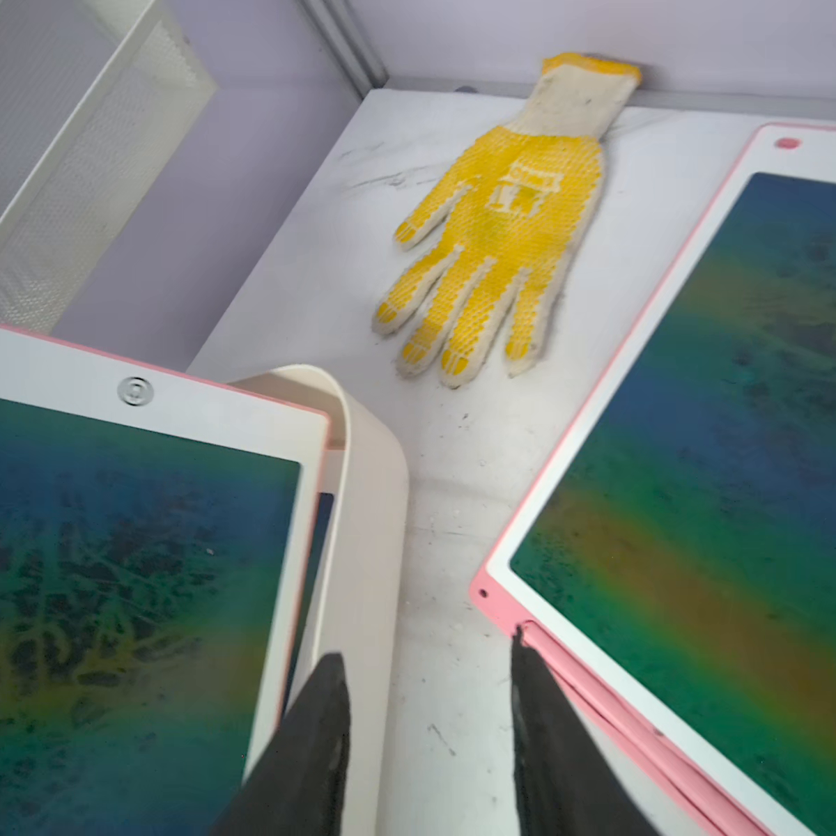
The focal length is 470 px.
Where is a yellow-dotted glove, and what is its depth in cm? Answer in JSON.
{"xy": [516, 196], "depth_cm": 31.7}
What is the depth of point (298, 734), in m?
0.072
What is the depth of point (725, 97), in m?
0.291
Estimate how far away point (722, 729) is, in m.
0.179
